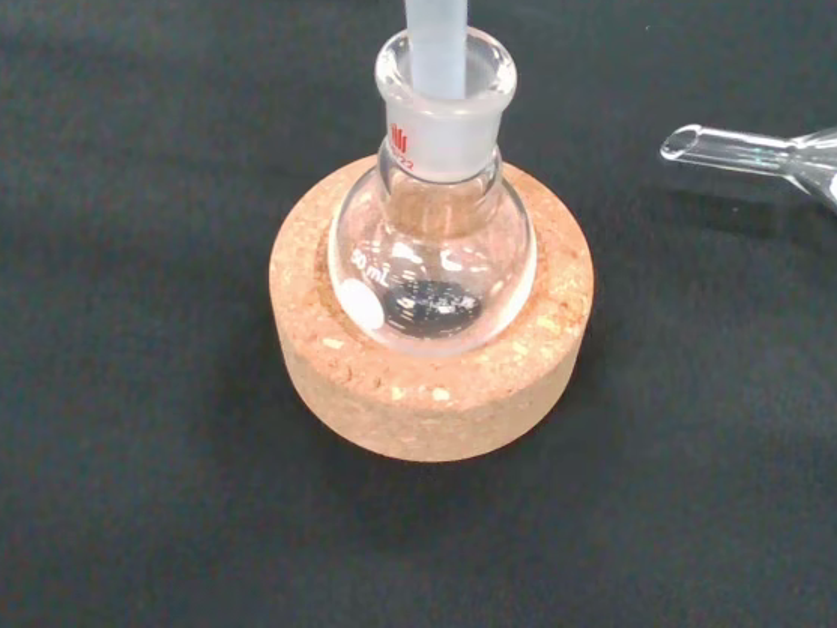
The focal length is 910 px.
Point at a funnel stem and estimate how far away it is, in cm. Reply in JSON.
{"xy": [696, 146], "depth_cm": 27.3}
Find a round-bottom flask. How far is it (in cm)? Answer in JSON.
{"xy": [433, 259], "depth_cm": 20.1}
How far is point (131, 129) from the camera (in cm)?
28.3
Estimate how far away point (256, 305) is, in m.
0.248
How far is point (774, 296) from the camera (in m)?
0.261
